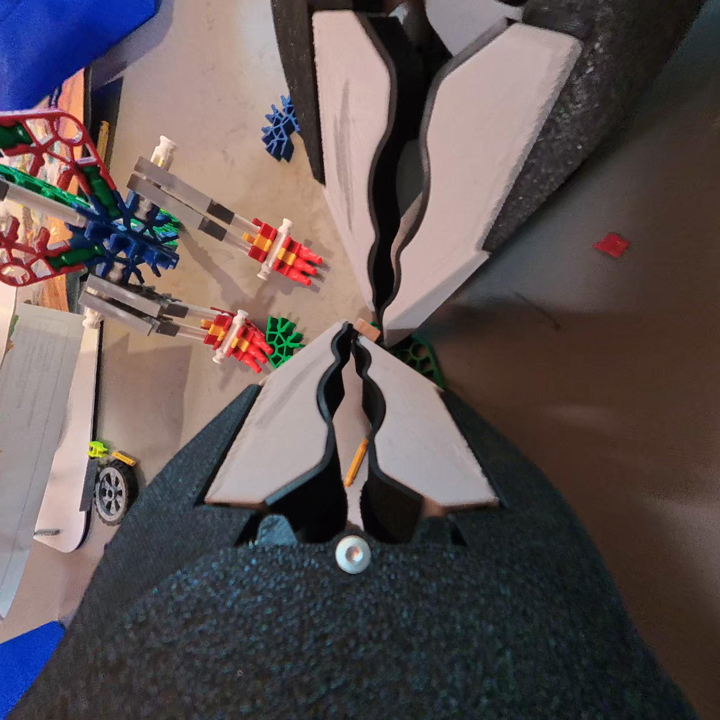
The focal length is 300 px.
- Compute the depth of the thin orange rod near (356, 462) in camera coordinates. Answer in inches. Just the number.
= 5.8
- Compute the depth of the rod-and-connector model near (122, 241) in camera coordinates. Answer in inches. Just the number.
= 4.6
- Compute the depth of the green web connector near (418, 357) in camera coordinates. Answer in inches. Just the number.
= 5.6
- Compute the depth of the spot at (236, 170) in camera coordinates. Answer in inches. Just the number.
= 7.9
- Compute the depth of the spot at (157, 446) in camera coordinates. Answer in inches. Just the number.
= 8.5
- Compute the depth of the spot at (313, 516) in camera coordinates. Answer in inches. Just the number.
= 2.9
